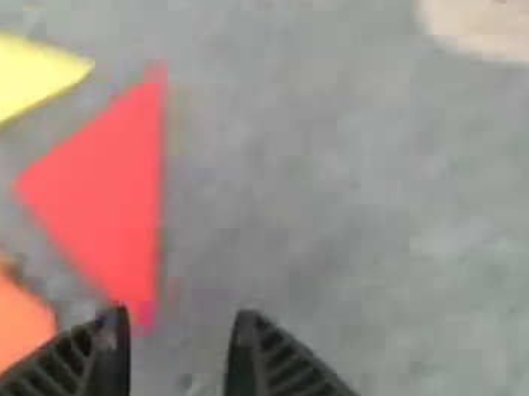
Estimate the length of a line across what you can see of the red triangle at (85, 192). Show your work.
Physical size ≈ 4.9 cm
Opposite edges: (17, 189), (160, 196)
Apparent size = √((160 - 17)² + (196 - 189)²) = 143 px
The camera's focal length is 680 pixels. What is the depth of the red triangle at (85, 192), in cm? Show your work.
Distance from the camera = focal length · physical size / apparent size = 680 · 4.9 / 143 = 23.3 cm
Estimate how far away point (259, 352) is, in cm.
11.4
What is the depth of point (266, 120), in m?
0.26
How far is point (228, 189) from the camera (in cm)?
24.8
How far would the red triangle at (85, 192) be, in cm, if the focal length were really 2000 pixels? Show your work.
Distance from the camera = focal length · physical size / apparent size = 2000 · 4.9 / 143 = 68.5 cm
